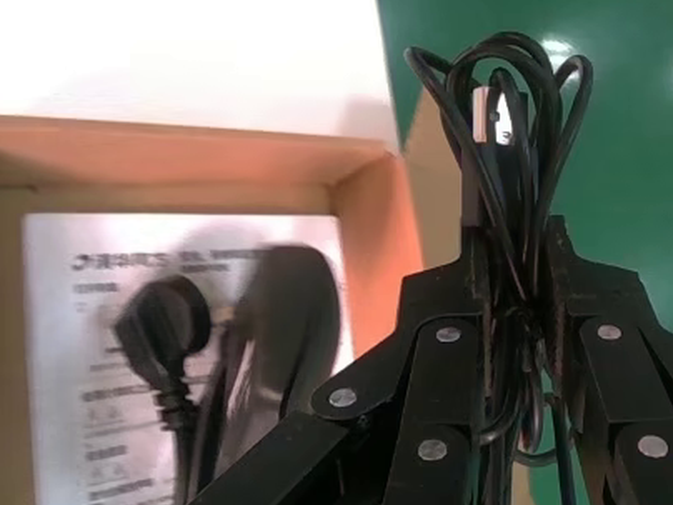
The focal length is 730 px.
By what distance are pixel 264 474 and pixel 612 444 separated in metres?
0.043

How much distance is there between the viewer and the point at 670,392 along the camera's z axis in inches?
3.84

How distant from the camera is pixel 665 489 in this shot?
76mm

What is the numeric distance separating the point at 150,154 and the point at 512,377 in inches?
6.62

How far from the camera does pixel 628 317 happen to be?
4.40 inches

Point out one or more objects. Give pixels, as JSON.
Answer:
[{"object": "mouse cord", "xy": [503, 110]}]

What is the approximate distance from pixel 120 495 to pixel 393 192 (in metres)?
0.151

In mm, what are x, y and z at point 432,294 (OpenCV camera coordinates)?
(17, 7, 127)

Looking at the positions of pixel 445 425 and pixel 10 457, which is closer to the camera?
pixel 445 425

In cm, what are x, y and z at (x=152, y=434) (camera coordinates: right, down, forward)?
(-6.4, 6.5, 27.8)

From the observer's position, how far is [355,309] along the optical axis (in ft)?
1.064

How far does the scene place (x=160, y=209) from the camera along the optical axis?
291mm

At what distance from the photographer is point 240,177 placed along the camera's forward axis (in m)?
0.303

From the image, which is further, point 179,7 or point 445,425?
point 179,7

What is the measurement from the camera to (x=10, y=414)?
255mm

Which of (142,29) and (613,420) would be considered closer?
(613,420)

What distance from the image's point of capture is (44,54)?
0.284 meters

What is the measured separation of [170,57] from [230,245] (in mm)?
81
